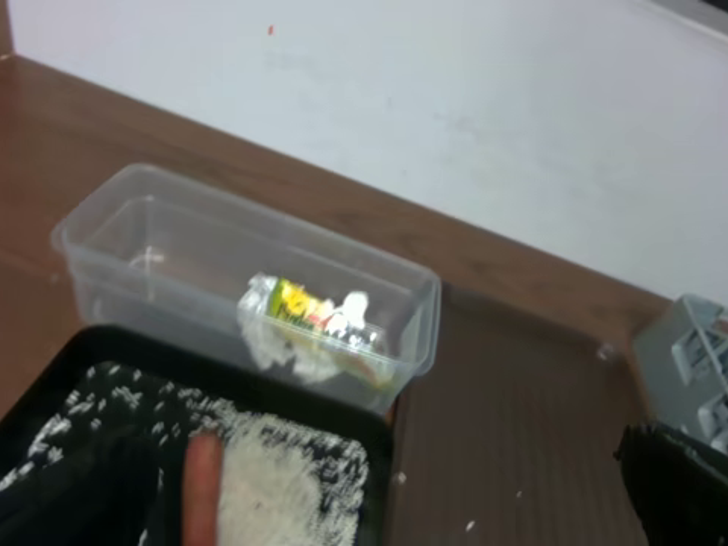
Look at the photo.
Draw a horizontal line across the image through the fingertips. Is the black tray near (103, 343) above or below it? above
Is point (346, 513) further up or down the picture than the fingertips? down
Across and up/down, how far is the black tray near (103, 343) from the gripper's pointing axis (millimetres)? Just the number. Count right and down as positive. [-231, 155]
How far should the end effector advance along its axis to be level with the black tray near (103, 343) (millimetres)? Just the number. 264
